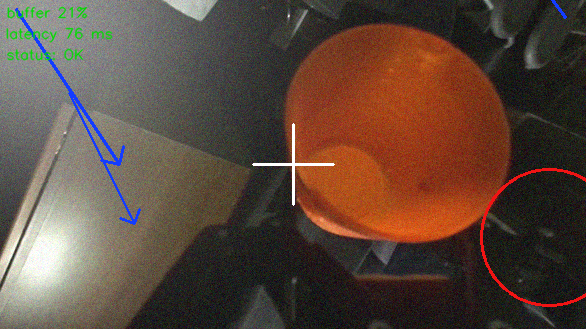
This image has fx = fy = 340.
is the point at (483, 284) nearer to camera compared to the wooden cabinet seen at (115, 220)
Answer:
yes
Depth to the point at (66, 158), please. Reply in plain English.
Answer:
Estimated at 595 mm.
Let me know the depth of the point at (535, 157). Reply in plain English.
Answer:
The depth is 363 mm.
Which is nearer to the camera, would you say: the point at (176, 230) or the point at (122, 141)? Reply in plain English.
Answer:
The point at (122, 141) is closest.
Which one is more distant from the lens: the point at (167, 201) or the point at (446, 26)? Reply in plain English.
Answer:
The point at (167, 201) is further away.
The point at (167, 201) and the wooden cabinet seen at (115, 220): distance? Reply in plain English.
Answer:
They're about 107 mm apart.
